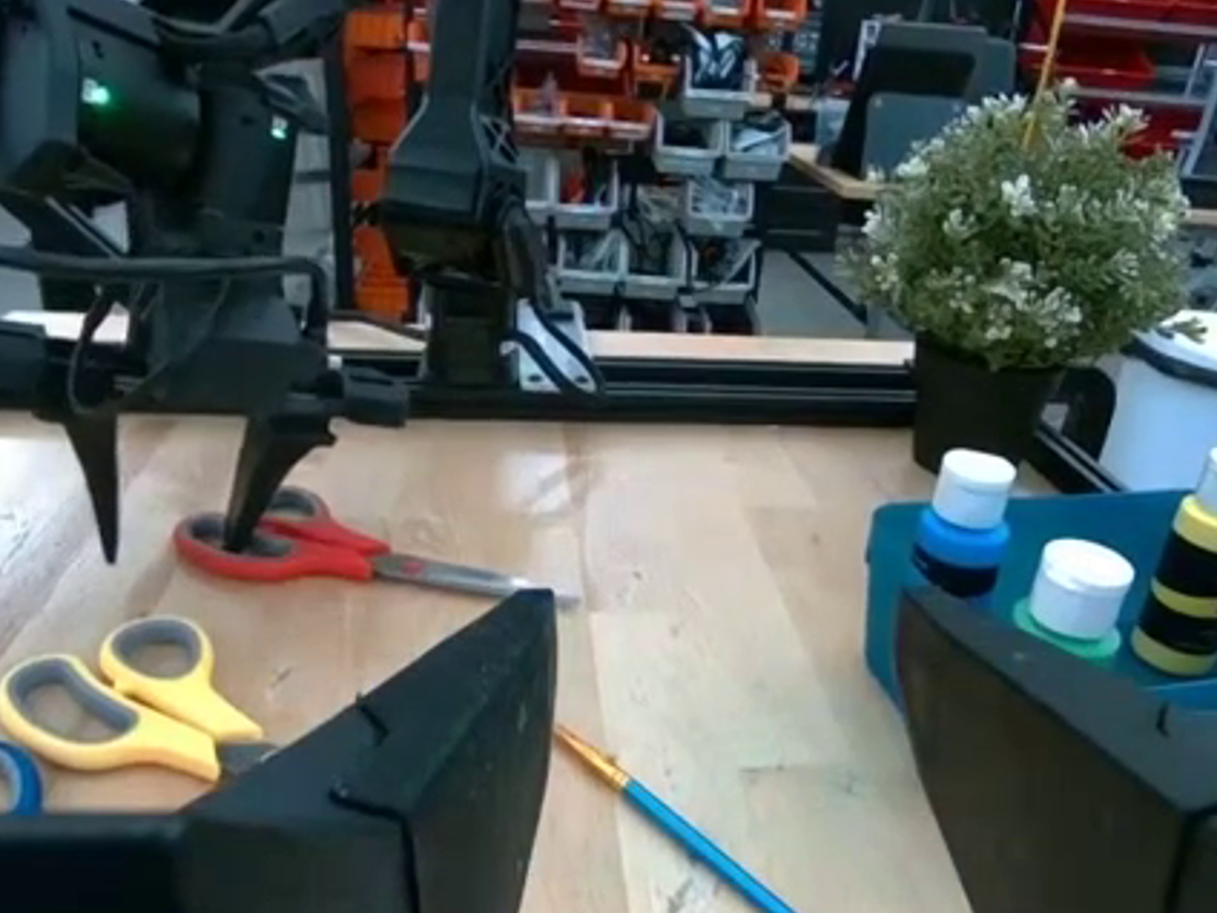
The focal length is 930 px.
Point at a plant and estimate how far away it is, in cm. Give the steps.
Position in the image: (1020, 259)
Endpoints: (901, 321), (1157, 155)
Size in pixels = sqrt((1157 - 901)**2 + (321 - 155)**2) = 305 px
Real size ~ 15.7 cm
Depth = focal length * real size / size in pixels = 930 * 15.7 / 305 = 47.9 cm
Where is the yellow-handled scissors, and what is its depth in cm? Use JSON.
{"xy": [173, 719], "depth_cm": 32.8}
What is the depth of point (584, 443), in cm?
58.1
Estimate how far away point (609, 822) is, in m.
0.313
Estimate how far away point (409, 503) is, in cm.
49.8
